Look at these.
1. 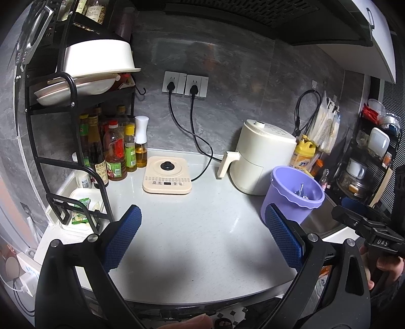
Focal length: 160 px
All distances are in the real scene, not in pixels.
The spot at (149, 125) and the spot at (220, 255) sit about 54.9 centimetres from each other.
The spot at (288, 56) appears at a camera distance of 52.4 centimetres.
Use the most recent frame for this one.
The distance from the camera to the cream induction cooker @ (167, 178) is 54.8 centimetres.
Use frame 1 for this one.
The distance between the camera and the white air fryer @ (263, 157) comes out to 50.3 centimetres.
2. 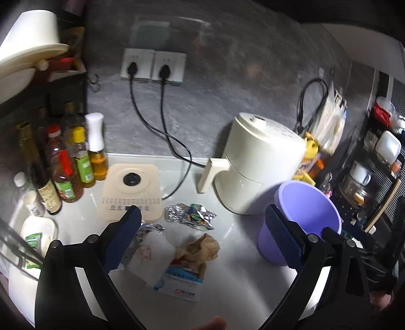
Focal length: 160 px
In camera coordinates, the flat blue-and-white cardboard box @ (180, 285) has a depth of 22.6 centimetres.
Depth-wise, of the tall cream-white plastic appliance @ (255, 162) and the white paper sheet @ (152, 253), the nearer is the white paper sheet.
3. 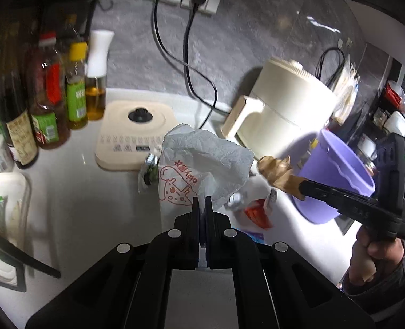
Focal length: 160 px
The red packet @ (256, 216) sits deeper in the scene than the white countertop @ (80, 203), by 8.1 centimetres.
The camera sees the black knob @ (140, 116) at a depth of 33.3 centimetres.
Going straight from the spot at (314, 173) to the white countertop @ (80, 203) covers 42.2 centimetres.
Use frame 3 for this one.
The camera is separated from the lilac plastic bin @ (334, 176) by 23.4 centimetres.
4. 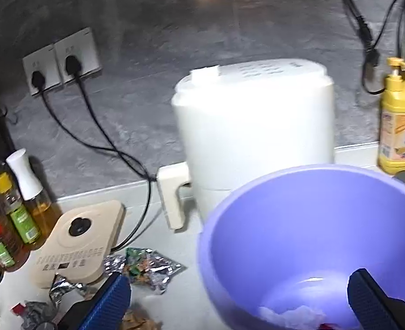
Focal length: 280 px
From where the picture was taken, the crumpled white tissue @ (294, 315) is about 26.9 centimetres away.
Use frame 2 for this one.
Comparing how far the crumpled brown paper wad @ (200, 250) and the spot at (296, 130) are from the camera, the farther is the spot at (296, 130).
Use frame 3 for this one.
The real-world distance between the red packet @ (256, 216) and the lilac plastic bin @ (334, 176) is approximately 16.9 centimetres.
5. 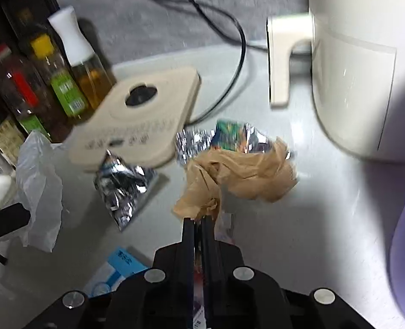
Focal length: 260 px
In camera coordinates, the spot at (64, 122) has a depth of 44.8 centimetres.
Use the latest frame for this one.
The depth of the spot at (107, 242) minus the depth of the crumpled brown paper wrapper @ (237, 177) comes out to 10.2 centimetres.
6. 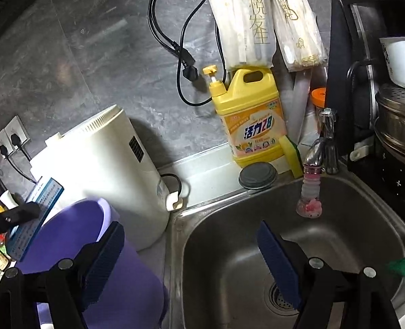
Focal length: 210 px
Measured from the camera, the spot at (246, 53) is 36.6 centimetres away.
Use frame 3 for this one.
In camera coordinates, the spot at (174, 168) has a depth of 13.2 centimetres.
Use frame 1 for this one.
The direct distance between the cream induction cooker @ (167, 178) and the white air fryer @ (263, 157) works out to 34.6 centimetres.
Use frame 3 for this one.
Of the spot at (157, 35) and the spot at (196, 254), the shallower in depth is the spot at (196, 254).
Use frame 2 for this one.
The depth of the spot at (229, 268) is 29.6 centimetres.
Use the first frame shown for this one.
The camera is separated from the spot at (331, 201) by 61.9 centimetres.
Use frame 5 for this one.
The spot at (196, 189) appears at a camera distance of 15.2 centimetres.
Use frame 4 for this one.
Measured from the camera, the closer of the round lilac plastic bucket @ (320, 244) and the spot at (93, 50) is the round lilac plastic bucket @ (320, 244).
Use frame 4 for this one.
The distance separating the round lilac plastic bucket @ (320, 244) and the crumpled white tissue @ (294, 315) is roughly 9.0 centimetres.
